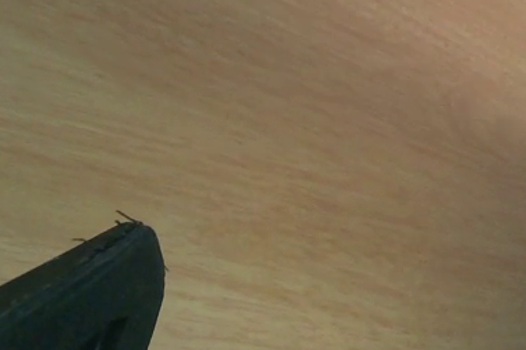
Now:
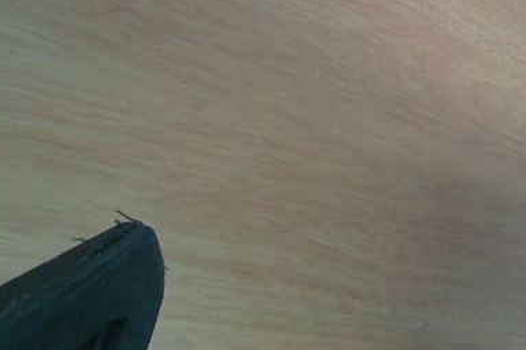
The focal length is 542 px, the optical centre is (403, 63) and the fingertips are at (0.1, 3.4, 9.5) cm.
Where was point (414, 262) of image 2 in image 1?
[440, 292]
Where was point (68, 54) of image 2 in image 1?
[126, 93]
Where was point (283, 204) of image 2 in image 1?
[316, 233]
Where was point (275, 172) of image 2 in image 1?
[309, 203]
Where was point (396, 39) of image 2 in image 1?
[423, 77]
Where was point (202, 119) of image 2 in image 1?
[243, 152]
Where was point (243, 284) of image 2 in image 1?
[279, 309]
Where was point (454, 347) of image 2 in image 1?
out of view
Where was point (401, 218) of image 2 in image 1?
[428, 249]
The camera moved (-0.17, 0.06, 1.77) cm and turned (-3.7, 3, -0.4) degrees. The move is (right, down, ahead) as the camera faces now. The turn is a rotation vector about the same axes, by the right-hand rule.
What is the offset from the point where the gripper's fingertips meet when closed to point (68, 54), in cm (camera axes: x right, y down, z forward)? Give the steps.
Same point in image 1: (126, 93)
Lens distortion: small
Without the rotation = (126, 93) rotated by (3.7, -3, 0.4) degrees = (90, 56)
Shift in x = 90 − 68 = 22 px
Pixels from centre = 90 − 403 = -313 px
Depth = (focal length × move right − pixels from centre × move ahead) / shift = (542 × (-0.17) − (-313) × 1.77) / 22 = (-92.14 − (-554.01)) / 22 = 461.87 / 22 = 21.0 cm
Right of the camera = (x − centre x) × depth / focal length = (68 − 403) × 21.0 / 542 = -13.0 cm
Down from the camera = (y − centre y) × depth / focal length = (54 − 63) × 21.0 / 542 = -0.3 cm
From the fingertips = (right, down, depth) − fingertips = (-13.0, -0.3, 21.0) − (0.1, 3.4, 9.5) = (-13.1, -3.7, 11.5) cm
Between the fingers? no
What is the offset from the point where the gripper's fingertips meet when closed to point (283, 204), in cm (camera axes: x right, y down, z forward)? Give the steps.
Same point in image 1: (316, 233)
Lens distortion: small
Without the rotation = (316, 233) rotated by (3.7, -3, 0.4) degrees = (287, 196)
Shift in y = 196 − 204 = -8 px, too small to triangulate
Estimated depth ≈ 24.9 cm
Right of the camera = (x − centre x) × depth / focal length = (283 − 403) × 24.9 / 542 = -5.5 cm
Down from the camera = (y − centre y) × depth / focal length = (204 − 63) × 24.9 / 542 = 6.5 cm
From the fingertips = (right, down, depth) − fingertips = (-5.5, 6.5, 24.9) − (0.1, 3.4, 9.5) = (-5.6, 3.1, 15.4) cm
Between the fingers? no
